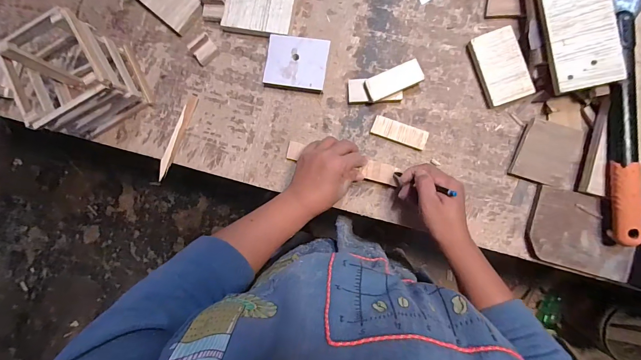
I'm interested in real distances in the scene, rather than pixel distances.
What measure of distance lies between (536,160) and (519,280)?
0.87 metres

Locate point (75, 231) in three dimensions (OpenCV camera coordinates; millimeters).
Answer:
(-1075, 225, 1347)

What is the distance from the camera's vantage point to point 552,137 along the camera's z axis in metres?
0.45

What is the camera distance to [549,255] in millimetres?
448

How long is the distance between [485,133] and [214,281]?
0.43 metres

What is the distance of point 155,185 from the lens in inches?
51.16

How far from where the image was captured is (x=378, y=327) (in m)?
0.26

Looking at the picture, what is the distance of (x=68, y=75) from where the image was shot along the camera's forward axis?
0.53 m

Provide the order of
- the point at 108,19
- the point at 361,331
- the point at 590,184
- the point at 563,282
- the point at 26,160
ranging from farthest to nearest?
the point at 26,160, the point at 563,282, the point at 108,19, the point at 590,184, the point at 361,331

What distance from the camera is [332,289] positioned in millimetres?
297

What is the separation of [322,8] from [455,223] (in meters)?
0.40

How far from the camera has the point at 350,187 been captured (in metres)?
0.50

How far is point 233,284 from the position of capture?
1.114 feet

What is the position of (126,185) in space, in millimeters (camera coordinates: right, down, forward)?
(-837, 26, 1325)

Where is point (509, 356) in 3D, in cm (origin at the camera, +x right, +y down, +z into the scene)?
(14.8, 13.8, 24.0)

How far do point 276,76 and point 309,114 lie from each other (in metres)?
0.08

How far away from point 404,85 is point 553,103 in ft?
0.74

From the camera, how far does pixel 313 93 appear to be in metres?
0.51

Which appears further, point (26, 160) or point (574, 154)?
point (26, 160)

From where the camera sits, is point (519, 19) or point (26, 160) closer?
point (519, 19)

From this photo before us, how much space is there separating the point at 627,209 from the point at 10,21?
41.58 inches

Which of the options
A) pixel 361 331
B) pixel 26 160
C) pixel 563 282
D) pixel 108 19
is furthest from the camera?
pixel 26 160

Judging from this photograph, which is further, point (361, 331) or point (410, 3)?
point (410, 3)
